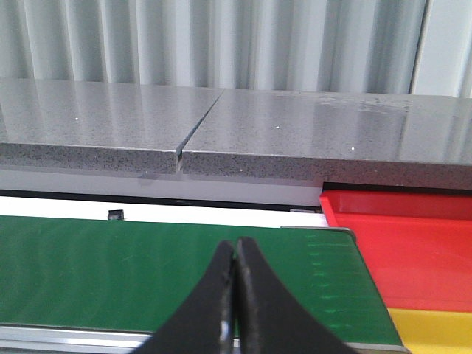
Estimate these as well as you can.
Prompt: whats the distance to the yellow tray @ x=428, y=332 from the gripper fingers
Response: I estimate 301 mm.

